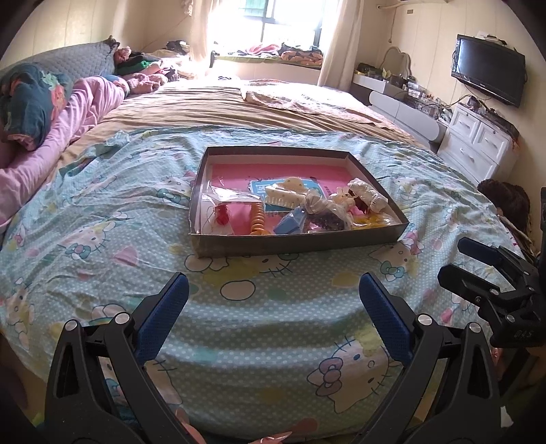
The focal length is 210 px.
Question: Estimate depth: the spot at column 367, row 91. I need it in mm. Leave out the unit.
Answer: 2054

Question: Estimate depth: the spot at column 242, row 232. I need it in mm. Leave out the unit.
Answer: 265

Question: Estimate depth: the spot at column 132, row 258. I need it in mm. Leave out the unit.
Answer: 205

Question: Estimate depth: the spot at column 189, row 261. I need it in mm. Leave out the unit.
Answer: 224

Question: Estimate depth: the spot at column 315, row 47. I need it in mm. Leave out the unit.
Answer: 2148

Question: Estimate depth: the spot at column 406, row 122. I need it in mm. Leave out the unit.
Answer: 1503

